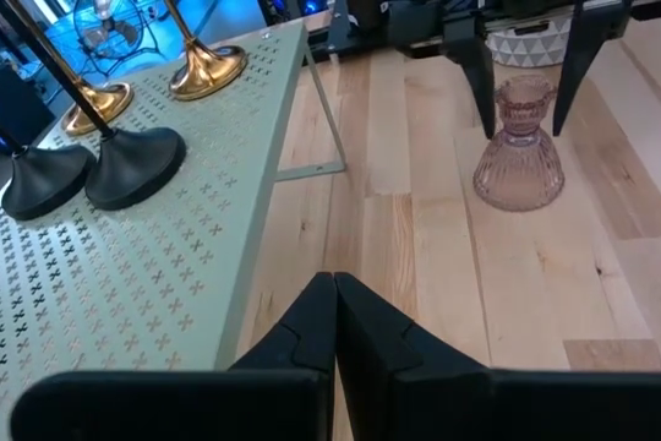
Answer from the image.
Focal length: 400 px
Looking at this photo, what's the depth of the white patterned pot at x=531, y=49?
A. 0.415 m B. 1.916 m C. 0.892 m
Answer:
A.
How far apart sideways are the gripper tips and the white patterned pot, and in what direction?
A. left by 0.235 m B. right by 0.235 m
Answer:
B.
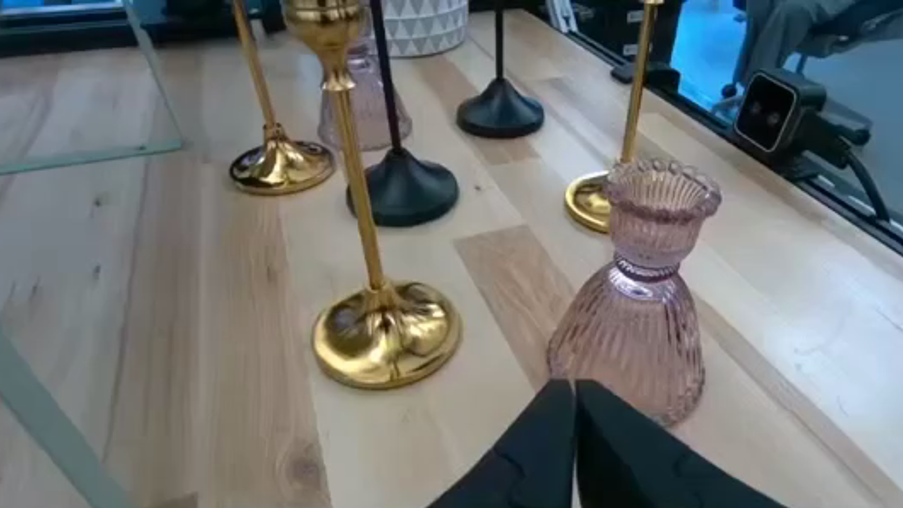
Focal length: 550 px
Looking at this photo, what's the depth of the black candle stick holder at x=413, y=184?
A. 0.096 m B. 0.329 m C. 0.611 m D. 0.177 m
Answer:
B.
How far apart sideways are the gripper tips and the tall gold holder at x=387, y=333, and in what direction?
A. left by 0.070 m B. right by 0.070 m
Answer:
A.
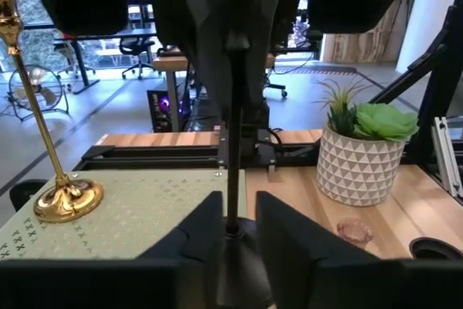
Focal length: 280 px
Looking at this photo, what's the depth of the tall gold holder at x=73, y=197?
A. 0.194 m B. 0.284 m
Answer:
B.
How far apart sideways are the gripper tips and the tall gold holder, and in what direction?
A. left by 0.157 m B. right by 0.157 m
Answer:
A.
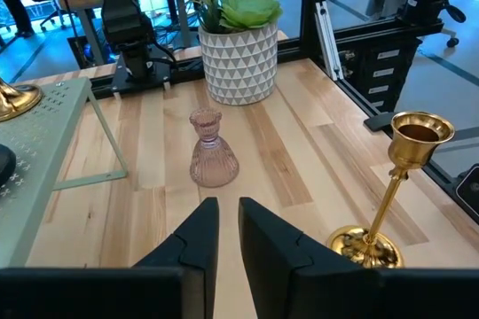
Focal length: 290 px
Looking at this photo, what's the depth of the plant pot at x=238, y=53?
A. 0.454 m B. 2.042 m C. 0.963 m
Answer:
A.
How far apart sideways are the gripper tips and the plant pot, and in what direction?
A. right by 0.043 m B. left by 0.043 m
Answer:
A.
